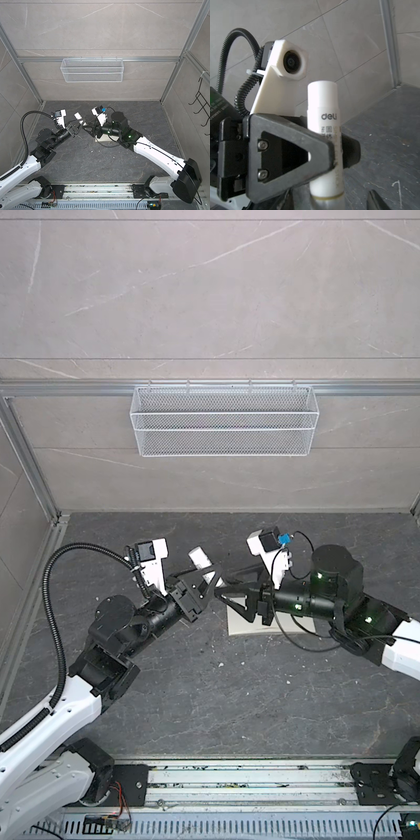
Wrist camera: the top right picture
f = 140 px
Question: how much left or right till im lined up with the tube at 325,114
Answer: Left 0.002 meters

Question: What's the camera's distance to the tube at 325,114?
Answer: Roughly 0.095 meters

